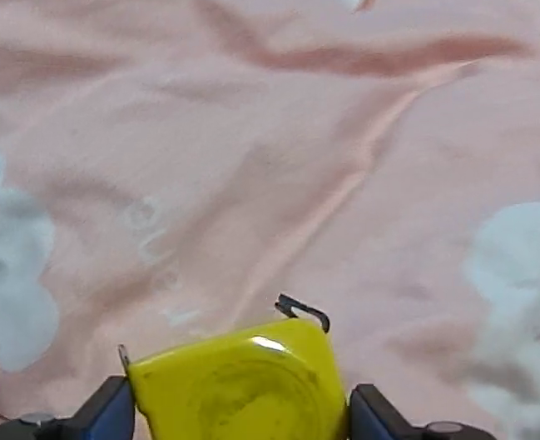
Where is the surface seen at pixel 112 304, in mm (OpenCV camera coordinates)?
(-72, 38, 278)

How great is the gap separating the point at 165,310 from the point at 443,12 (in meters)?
0.307

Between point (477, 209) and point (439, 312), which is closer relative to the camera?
point (439, 312)

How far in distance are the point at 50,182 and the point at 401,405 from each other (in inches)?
7.22

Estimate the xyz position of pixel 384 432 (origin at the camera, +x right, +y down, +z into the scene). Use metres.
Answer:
(0.022, 0.040, 0.111)

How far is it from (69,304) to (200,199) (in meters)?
0.080

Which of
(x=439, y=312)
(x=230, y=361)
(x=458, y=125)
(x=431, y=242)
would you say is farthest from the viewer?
(x=458, y=125)

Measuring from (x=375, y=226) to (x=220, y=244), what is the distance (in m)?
0.078

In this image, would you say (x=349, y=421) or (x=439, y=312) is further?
(x=439, y=312)

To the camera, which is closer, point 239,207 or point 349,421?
point 349,421

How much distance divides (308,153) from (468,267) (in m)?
0.103

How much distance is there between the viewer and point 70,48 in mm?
304

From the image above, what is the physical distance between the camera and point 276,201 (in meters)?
0.318

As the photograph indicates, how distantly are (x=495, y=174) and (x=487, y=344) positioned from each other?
9.9cm

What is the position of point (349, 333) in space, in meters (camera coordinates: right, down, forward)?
(0.034, 0.049, 0.268)

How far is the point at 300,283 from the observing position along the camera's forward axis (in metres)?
0.302

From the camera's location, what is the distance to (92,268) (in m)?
0.277

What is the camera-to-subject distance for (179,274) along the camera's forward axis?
11.51 inches

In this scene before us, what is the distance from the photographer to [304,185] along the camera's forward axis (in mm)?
325

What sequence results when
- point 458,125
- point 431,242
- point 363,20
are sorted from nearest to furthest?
point 431,242 → point 458,125 → point 363,20

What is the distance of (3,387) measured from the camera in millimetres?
253

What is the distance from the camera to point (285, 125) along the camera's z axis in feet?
1.077

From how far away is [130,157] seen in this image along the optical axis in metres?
0.293
